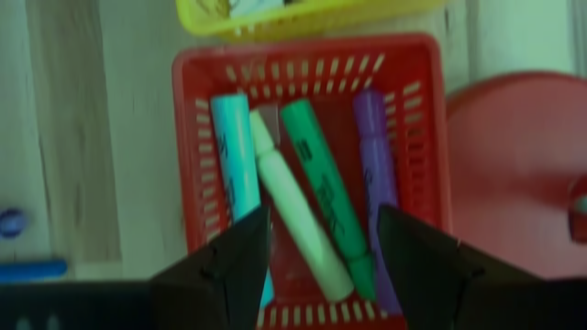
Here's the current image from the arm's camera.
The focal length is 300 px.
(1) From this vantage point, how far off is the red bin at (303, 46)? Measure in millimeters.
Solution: 123 millimetres.
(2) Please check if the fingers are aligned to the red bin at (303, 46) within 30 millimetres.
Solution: No.
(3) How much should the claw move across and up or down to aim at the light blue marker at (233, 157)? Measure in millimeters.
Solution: Left by 44 millimetres, up by 7 millimetres.
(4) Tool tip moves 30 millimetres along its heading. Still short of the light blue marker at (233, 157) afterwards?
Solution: Yes.
